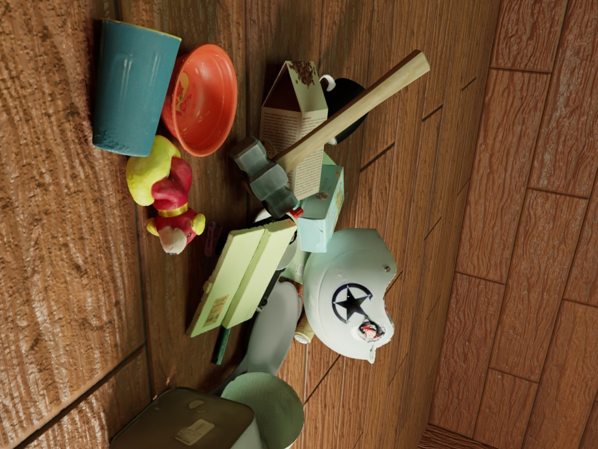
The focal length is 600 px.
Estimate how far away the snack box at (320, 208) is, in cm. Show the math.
Edges: (333, 164), (309, 252)
Actual span ≈ 16.4 cm
Apparent span = √((333 - 309)² + (252 - 164)²) = 91 px
Depth = focal length · actual span / apparent span = 600 · 16.4 / 91 = 108.1 cm
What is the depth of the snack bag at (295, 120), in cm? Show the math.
Edges: (308, 61), (298, 199)
Actual span ≈ 21.7 cm
Apparent span = √((308 - 298)² + (199 - 61)²) = 138 px
Depth = focal length · actual span / apparent span = 600 · 21.7 / 138 = 94.3 cm
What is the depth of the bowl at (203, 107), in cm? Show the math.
Edges: (218, 45), (187, 152)
Actual span ≈ 13.2 cm
Apparent span = √((218 - 187)² + (152 - 45)²) = 111 px
Depth = focal length · actual span / apparent span = 600 · 13.2 / 111 = 71.4 cm
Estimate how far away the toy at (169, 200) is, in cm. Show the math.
Edges: (154, 136), (200, 234)
Actual span ≈ 12.7 cm
Apparent span = √((200 - 154)² + (234 - 136)²) = 108 px
Depth = focal length · actual span / apparent span = 600 · 12.7 / 108 = 70.6 cm
